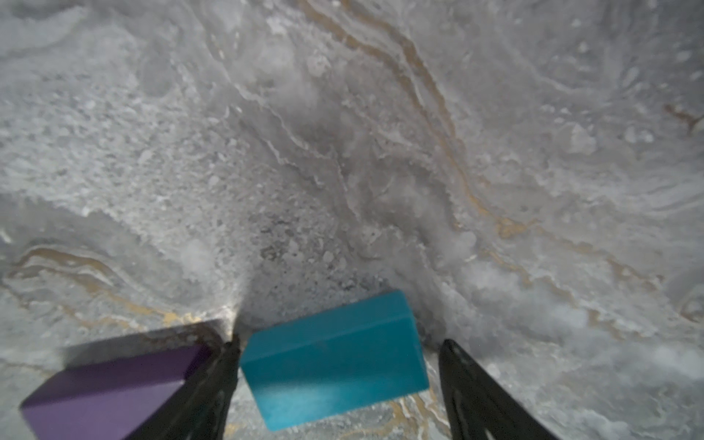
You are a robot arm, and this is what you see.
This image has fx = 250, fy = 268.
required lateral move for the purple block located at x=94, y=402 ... left
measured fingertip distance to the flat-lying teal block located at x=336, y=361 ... 1.3 cm
